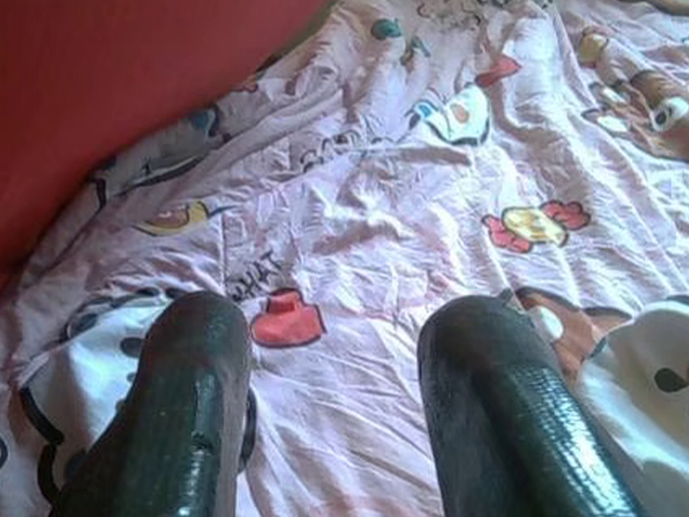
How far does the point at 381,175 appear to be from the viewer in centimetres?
67.0

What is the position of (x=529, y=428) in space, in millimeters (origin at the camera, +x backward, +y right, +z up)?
(-67, 18, -17)

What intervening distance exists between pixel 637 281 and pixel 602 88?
43.0cm

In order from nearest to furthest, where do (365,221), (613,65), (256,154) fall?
(365,221), (256,154), (613,65)

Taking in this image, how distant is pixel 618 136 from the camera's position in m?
0.84

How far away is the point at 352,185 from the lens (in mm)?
643

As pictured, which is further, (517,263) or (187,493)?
(517,263)

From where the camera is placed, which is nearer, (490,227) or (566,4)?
(490,227)

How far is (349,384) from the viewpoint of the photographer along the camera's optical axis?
0.48 m

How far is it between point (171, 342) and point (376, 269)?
500mm

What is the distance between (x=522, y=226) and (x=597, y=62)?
0.46 metres

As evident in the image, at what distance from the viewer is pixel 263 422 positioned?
445mm

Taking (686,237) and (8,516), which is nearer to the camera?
(8,516)

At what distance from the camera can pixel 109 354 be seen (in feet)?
1.49

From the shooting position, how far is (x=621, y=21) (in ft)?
3.72

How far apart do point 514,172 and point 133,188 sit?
16.05 inches

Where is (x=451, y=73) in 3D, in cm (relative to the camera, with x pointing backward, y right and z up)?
(-91.1, 14.1, 24.7)

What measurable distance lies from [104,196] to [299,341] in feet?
0.94

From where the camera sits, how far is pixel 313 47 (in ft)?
2.85

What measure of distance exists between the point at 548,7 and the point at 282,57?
0.50 metres

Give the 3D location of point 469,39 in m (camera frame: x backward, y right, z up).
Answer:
(-1.009, 0.182, 0.323)

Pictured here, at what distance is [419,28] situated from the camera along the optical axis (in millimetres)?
1015

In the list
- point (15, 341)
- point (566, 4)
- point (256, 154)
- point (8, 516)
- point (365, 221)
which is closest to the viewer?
point (8, 516)
